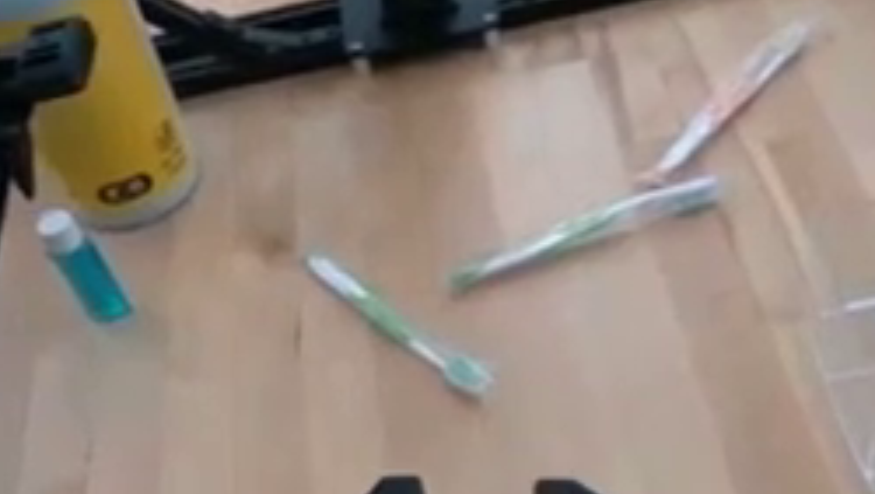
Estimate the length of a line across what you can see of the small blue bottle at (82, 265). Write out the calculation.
Real size ≈ 9.1 cm
Opposite edges: (45, 210), (117, 318)
Size in pixels = √((117 − 45)² + (318 − 210)²) = 130 px
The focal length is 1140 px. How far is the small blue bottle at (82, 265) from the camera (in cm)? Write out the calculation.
Depth = focal length × real size ÷ size in pixels = 1140 × 9.1 ÷ 130 = 79.8 cm
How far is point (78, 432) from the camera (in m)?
0.734
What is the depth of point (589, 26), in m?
0.900
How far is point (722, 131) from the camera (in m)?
0.793
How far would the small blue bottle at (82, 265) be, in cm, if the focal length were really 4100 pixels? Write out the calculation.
Depth = focal length × real size ÷ size in pixels = 4100 × 9.1 ÷ 130 = 287.0 cm
